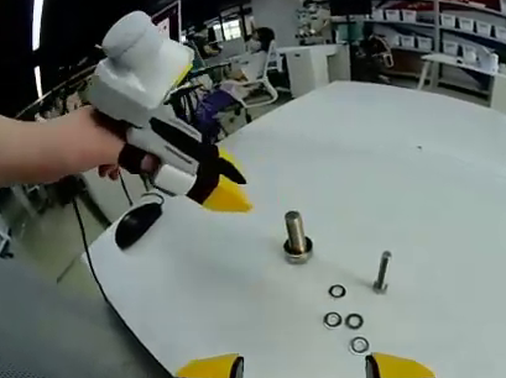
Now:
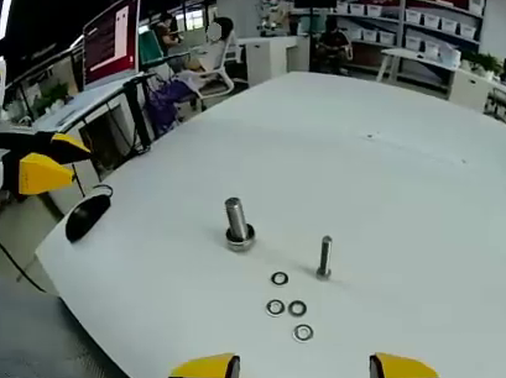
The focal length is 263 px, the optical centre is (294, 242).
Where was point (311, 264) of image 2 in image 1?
[368, 278]
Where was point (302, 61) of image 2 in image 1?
[343, 69]
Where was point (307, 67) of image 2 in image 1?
[349, 75]
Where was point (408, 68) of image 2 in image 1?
[448, 74]
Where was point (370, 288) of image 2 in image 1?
[424, 302]
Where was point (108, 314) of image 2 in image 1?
[160, 321]
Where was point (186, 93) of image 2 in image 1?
[230, 102]
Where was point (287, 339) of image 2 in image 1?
[343, 351]
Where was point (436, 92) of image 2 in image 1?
[476, 97]
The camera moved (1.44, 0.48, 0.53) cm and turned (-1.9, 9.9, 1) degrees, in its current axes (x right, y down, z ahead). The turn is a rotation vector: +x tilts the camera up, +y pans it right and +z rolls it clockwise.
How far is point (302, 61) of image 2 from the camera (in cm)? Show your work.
Same point in image 1: (343, 69)
Lens distortion: too large to triangulate
Depth ≈ 348.3 cm
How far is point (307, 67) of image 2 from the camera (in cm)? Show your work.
Same point in image 1: (349, 75)
Lens distortion: too large to triangulate
Depth ≈ 354.0 cm
